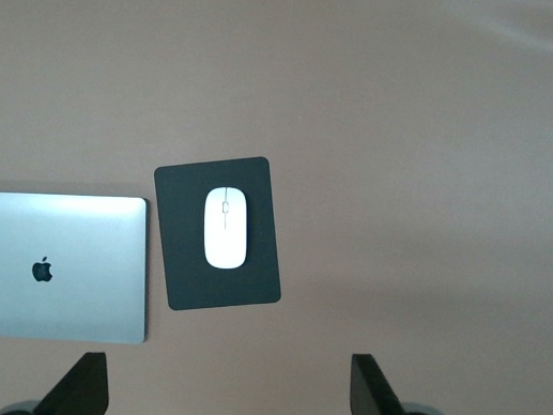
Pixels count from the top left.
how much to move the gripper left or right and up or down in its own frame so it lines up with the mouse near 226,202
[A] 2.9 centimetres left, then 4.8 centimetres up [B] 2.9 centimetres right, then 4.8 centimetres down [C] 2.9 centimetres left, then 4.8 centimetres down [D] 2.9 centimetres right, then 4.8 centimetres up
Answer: [A] 2.9 centimetres left, then 4.8 centimetres up
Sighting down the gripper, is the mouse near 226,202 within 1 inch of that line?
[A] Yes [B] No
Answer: [B] No
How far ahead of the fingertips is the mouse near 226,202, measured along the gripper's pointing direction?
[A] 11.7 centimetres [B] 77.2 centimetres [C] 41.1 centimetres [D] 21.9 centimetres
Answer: [C] 41.1 centimetres
